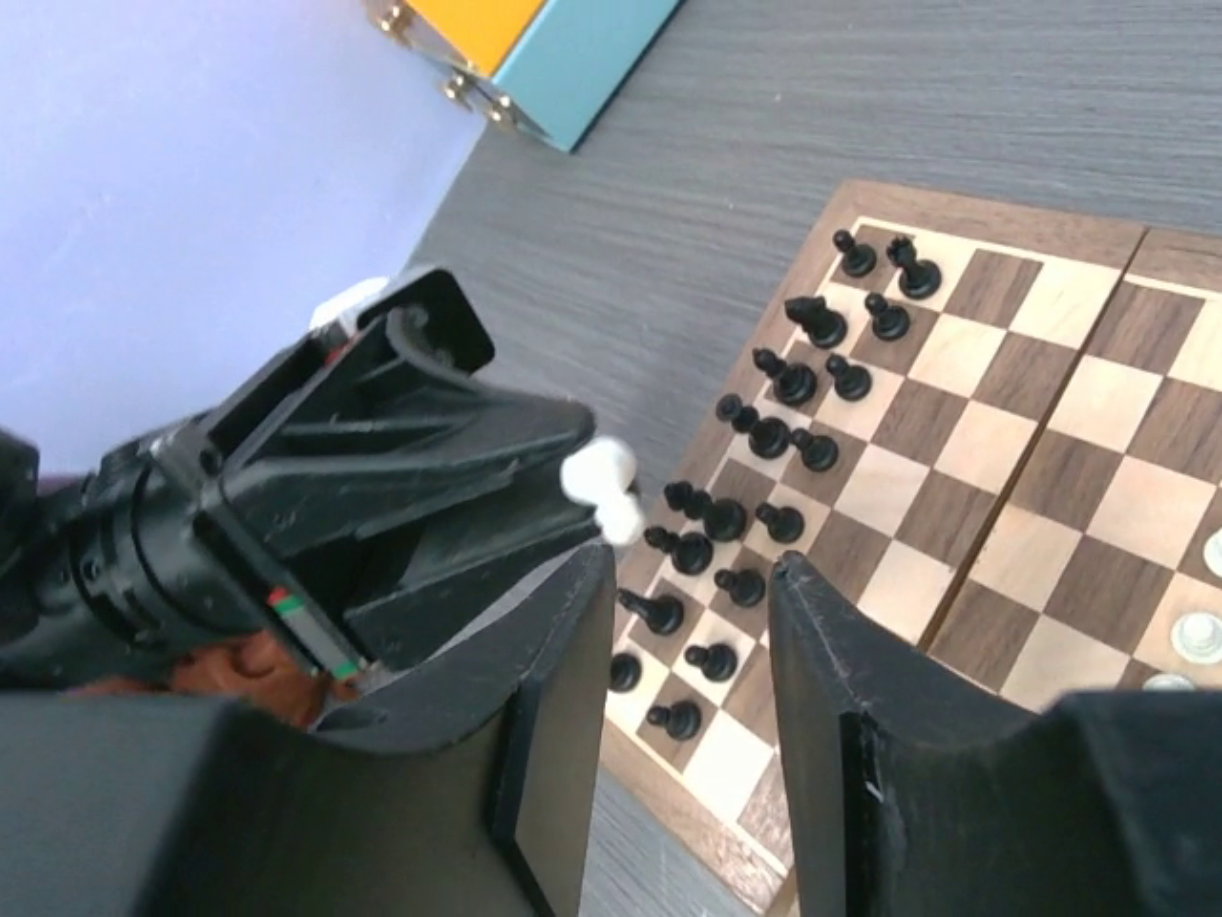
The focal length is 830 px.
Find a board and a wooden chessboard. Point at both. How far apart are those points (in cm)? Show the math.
Board: pixel (934, 438), depth ≈ 32.0 cm
Wooden chessboard: pixel (1030, 488), depth ≈ 29.2 cm
Difference in the image plane ≈ 3.2 cm
Depth difference = 32.0 − 29.2 = 2.8 cm
Straight-line distance = √(difference in the image plane² + depth difference²) = √(3.2² + 2.8²) = 4.3 cm
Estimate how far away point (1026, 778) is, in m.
0.04
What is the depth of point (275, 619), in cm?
19.8
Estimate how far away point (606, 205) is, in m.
0.53
